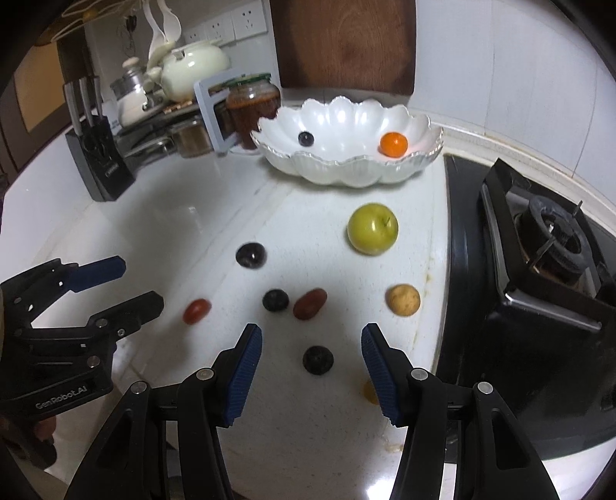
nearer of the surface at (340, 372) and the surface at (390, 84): the surface at (340, 372)
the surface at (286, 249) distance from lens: 9.7 inches
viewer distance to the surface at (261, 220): 11.0 inches
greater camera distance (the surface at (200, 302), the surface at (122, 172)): the surface at (122, 172)
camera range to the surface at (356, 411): 5.7 inches
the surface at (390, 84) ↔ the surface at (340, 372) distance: 17.5 inches
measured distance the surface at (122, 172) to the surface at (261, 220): 17.7 inches
